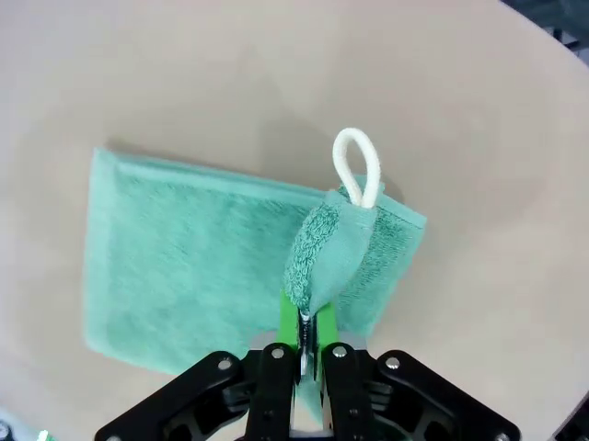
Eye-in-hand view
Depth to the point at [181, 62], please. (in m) Looks like 0.181 meters.
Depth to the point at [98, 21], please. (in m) Looks like 0.165 meters.
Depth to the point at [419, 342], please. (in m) Looks like 0.260 meters.
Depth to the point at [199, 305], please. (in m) Looks like 0.228 meters.
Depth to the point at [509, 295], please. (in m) Looks like 0.249 meters.
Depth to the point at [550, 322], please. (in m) Looks like 0.267 meters.
